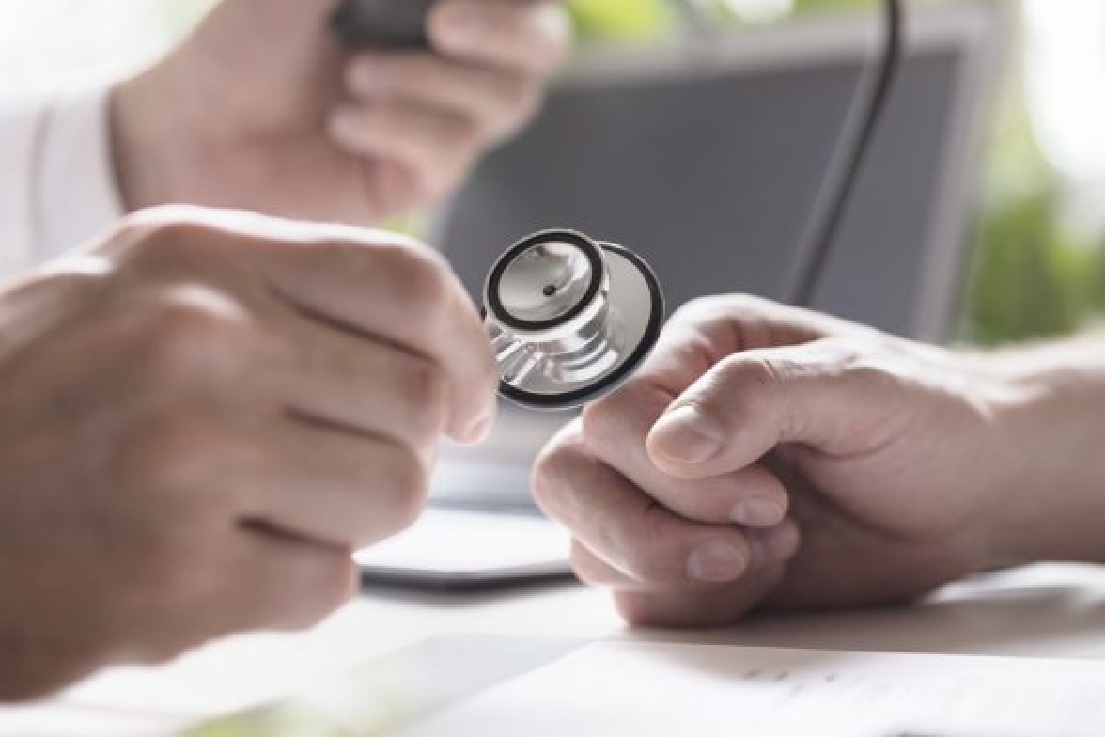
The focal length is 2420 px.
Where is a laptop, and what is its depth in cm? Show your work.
Location: (713, 220)
Endpoints: (359, 555), (980, 2)
Span in pixels = sqrt((980 - 359)**2 + (555 - 2)**2) = 832 px
Real span ~ 36.6 cm
Depth = focal length * real span / span in pixels = 2420 * 36.6 / 832 = 106.5 cm
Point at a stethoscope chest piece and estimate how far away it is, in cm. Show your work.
Location: (568, 318)
Endpoints: (498, 382), (638, 256)
Span in pixels = sqrt((638 - 498)**2 + (382 - 256)**2) = 188 px
Real span ~ 4.5 cm
Depth = focal length * real span / span in pixels = 2420 * 4.5 / 188 = 57.9 cm
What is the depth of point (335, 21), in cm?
93.0
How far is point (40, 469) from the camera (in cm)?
56.1
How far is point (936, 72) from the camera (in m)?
1.066
